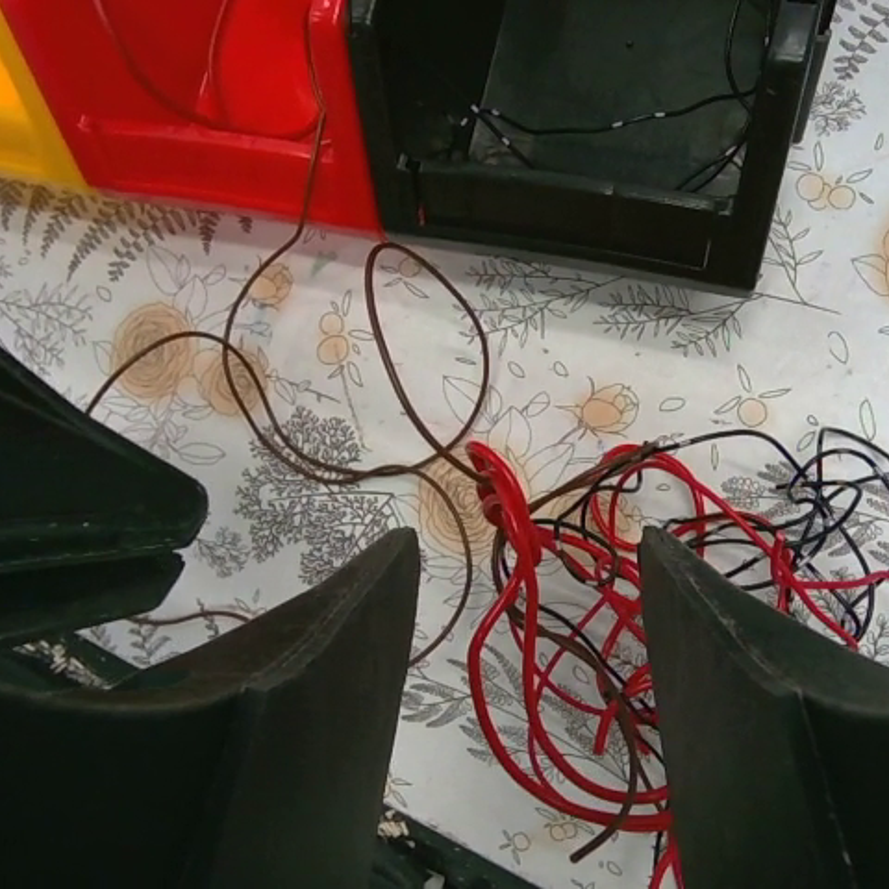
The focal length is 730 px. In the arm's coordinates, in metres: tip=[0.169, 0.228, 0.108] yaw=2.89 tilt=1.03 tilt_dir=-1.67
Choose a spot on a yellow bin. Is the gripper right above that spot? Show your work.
Yellow bin: pixel (0, 130)
Where the gripper would land: (599, 549)
Gap right in the image ≈ -0.210 m
Gap up in the image ≈ 0.150 m
Image right, in the arm's axes = (cos(yaw), sin(yaw)) = (cos(2.89), sin(2.89)) = (-0.969, 0.249)
Image up, in the arm's axes = (-sin(yaw), cos(yaw)) = (-0.249, -0.969)
Move = gap right × image right + gap up × image up = -0.210 × (-0.969, 0.249) + 0.150 × (-0.249, -0.969) = (0.166, -0.198) m
New position = tip + move = (0.169, 0.228) + (0.166, -0.198) = (0.335, 0.030) m
Length of the move = √(0.166² + (-0.198)²) = 0.258 m
Lined up (within 0.02 m)? 0.258 ≥ 0.02, so no
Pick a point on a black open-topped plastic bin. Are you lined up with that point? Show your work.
Black open-topped plastic bin: pixel (473, 87)
Where the gripper would land: (599, 549)
Gap right in the image ≈ -0.040 m
Gap up in the image ≈ 0.160 m
Image right, in the arm's axes = (cos(yaw), sin(yaw)) = (cos(2.89), sin(2.89)) = (-0.969, 0.249)
Image up, in the arm's axes = (-sin(yaw), cos(yaw)) = (-0.249, -0.969)
Move = gap right × image right + gap up × image up = -0.040 × (-0.969, 0.249) + 0.160 × (-0.249, -0.969) = (-0.001, -0.165) m
New position = tip + move = (0.169, 0.228) + (-0.001, -0.165) = (0.168, 0.063) m
Length of the move = √((-0.001)² + (-0.165)²) = 0.165 m
Lined up (within 0.02 m)? 0.165 ≥ 0.02, so no
